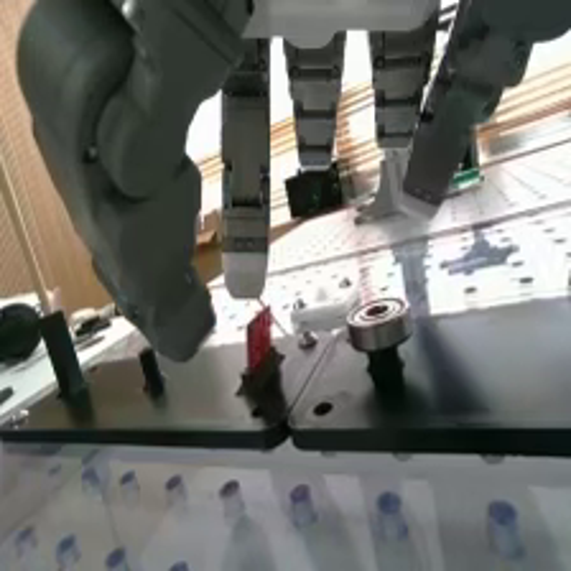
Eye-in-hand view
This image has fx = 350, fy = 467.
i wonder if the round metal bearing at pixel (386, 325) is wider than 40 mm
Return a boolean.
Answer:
false
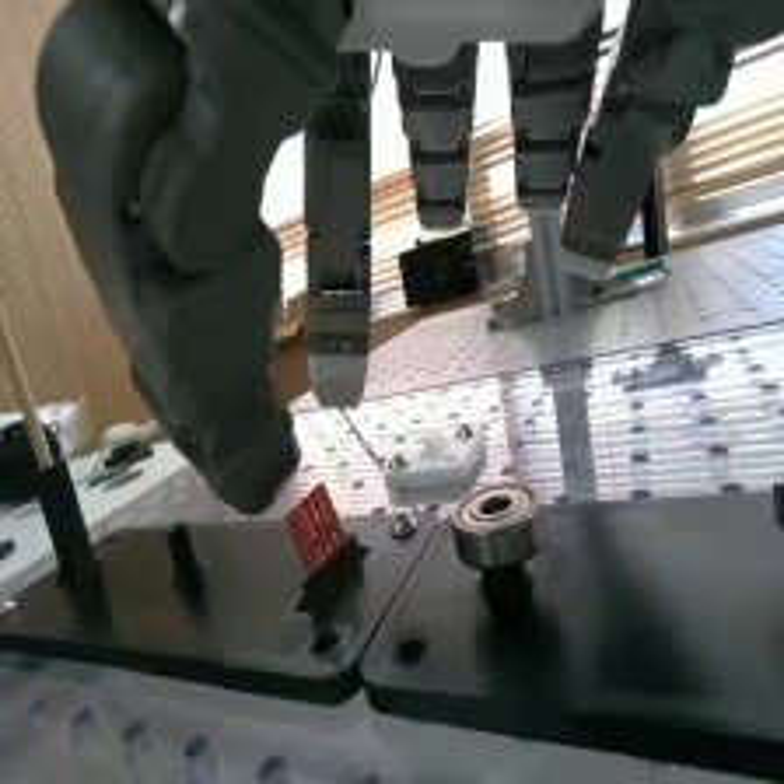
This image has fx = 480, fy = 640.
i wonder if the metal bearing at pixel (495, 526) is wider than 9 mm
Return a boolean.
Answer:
true
